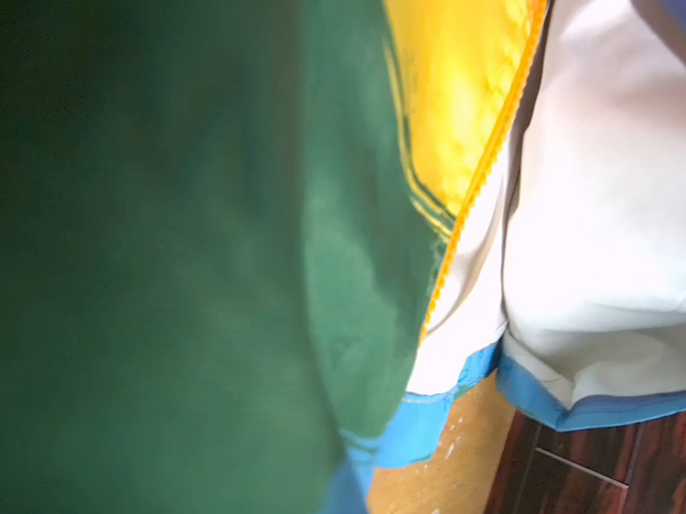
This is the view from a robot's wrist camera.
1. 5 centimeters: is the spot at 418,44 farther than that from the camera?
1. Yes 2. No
1.
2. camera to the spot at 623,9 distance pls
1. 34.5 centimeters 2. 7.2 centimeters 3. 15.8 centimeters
3.
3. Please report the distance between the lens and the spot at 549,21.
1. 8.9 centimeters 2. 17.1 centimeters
2.
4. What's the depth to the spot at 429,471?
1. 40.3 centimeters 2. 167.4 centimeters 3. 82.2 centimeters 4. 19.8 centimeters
4.
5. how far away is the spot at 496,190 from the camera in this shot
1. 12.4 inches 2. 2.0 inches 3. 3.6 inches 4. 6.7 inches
4.
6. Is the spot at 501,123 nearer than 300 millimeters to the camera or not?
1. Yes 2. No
1.
